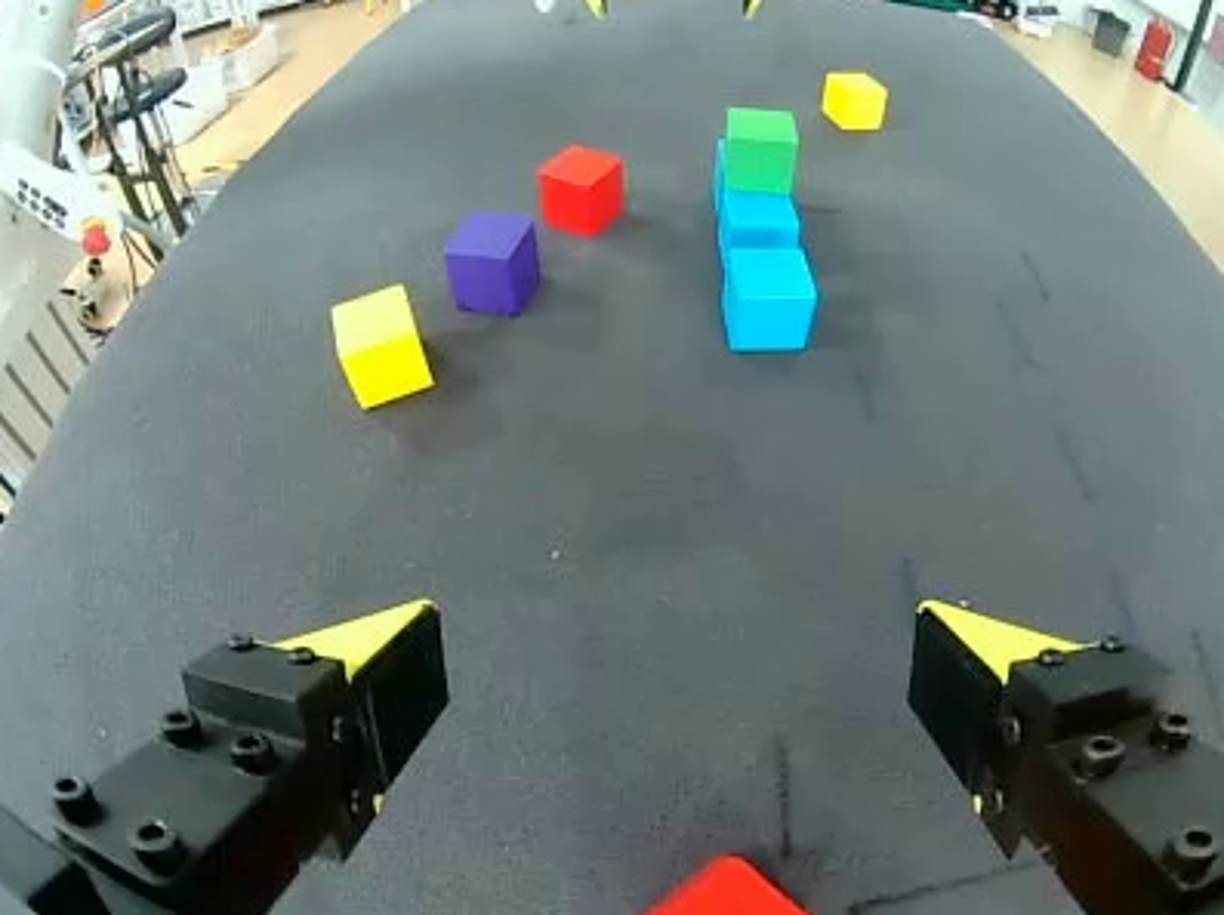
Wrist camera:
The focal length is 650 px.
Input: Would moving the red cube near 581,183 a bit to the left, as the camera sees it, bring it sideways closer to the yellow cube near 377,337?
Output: yes
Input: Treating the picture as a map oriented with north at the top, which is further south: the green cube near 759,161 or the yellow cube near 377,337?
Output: the yellow cube
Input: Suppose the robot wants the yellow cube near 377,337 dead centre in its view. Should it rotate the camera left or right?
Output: left
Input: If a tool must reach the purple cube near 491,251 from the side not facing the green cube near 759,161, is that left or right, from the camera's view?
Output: left
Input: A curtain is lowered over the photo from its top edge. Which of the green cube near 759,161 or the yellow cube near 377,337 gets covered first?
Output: the green cube
